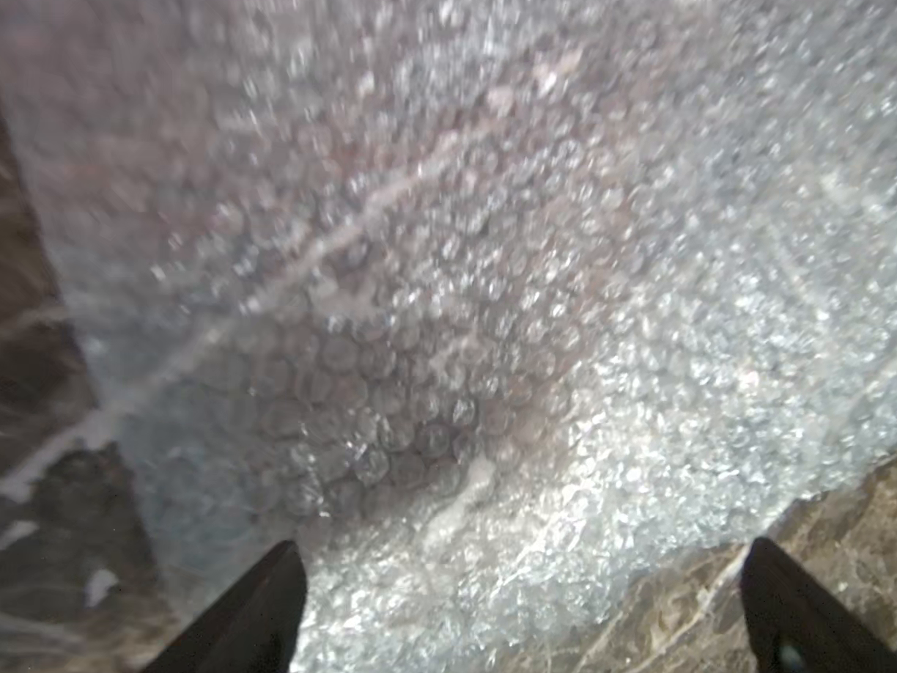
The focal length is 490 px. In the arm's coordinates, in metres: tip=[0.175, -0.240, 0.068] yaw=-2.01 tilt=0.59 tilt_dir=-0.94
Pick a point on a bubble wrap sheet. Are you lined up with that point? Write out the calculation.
Bubble wrap sheet: at (486, 157)
Spot straight below the gripper: (461, 470)
Error right in the picture ≈ 0.008 m
Error up in the picture ≈ 0.092 m
Picture right, in the arm's axes = (cos(yaw), sin(yaw)) = (cos(-2.01), sin(-2.01)) = (-0.425, -0.905)
Picture up, in the arm's axes = (-sin(yaw), cos(yaw)) = (0.905, -0.425)
Move = error right * picture right + error up * picture up = 0.008 * (-0.425, -0.905) + 0.092 * (0.905, -0.425) = (0.080, -0.046) m
New position = tip + move = (0.175, -0.240) + (0.080, -0.046) = (0.255, -0.286) m
Distance to move = sqrt(0.080^2 + (-0.046)^2) = 0.092 m
Lined up (within 0.02 m)? 0.092 >= 0.02, so no
